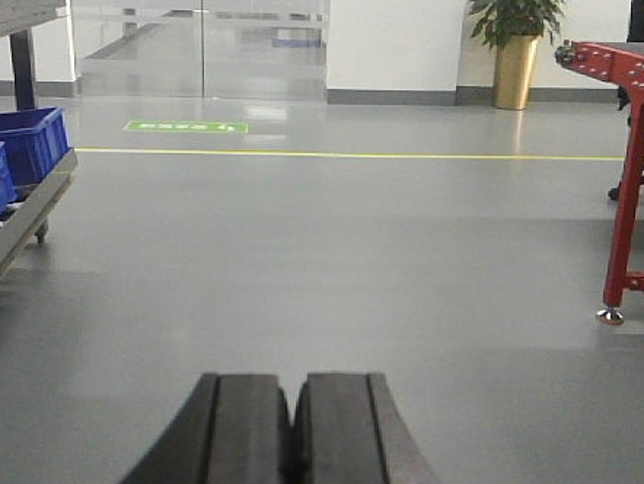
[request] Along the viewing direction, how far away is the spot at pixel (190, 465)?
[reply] Approximately 0.1 m.
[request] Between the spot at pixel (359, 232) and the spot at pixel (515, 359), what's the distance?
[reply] Somewhere around 0.9 m.
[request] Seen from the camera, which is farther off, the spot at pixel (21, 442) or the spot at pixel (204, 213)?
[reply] My answer is the spot at pixel (204, 213).
